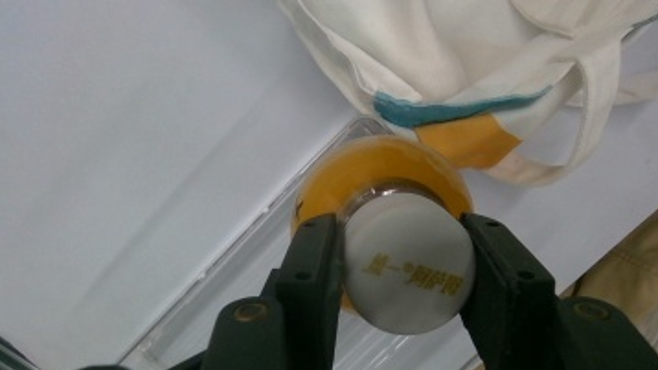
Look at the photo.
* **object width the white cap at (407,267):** 1.1 in
